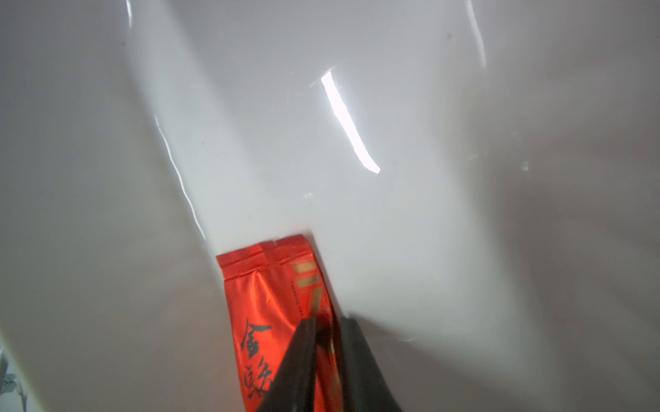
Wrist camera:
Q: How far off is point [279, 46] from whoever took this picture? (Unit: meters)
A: 0.088
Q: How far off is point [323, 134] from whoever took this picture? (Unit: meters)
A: 0.091
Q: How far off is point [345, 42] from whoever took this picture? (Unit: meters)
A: 0.078
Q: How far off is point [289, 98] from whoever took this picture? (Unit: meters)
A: 0.093
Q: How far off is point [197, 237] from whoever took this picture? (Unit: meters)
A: 0.123
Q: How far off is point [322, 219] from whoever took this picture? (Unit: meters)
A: 0.098
